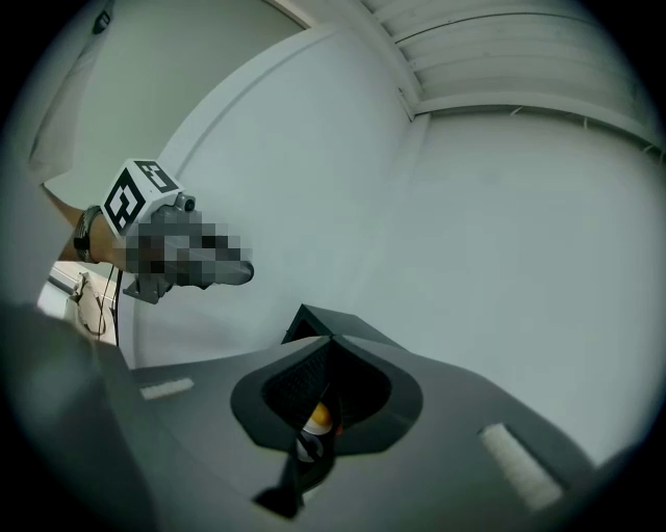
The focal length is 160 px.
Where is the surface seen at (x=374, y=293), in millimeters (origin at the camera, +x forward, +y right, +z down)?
(812, 214, 163)

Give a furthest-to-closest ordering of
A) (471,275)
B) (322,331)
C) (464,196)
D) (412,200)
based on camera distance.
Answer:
(412,200)
(464,196)
(471,275)
(322,331)

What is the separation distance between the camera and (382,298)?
0.772m

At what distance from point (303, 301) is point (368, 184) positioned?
0.766 meters

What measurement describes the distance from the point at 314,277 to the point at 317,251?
0.140 m

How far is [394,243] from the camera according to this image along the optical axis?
83.2 centimetres

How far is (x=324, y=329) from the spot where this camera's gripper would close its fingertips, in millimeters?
345

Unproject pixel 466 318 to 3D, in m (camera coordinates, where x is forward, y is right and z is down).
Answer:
(0.498, 0.530, 0.222)

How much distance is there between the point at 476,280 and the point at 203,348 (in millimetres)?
1225

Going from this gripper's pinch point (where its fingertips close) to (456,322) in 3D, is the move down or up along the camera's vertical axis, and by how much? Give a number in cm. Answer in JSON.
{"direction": "down", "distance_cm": 19.0}

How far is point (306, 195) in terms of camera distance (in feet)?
2.147

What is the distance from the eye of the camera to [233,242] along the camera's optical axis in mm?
534

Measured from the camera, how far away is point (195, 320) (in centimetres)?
50.3

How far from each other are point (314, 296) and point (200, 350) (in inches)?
25.04

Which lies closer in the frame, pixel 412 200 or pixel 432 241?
pixel 432 241

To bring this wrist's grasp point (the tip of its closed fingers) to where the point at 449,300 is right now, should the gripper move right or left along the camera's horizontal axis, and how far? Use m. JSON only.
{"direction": "right", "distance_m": 0.494}

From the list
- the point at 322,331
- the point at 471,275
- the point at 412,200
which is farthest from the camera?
the point at 412,200

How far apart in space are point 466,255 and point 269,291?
35.55 inches

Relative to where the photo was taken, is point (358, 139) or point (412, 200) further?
point (412, 200)

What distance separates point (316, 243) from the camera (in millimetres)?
761

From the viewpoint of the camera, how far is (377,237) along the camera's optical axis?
0.909m

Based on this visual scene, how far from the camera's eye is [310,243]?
0.739 meters

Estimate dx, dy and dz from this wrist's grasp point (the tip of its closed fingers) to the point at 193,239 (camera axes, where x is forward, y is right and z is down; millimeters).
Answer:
(33, -150, -79)

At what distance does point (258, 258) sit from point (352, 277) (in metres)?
0.537

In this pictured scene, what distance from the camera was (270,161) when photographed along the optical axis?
52.2 cm

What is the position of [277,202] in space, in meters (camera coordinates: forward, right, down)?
(0.590, -0.227, -0.246)

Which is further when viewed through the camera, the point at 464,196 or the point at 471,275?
the point at 464,196
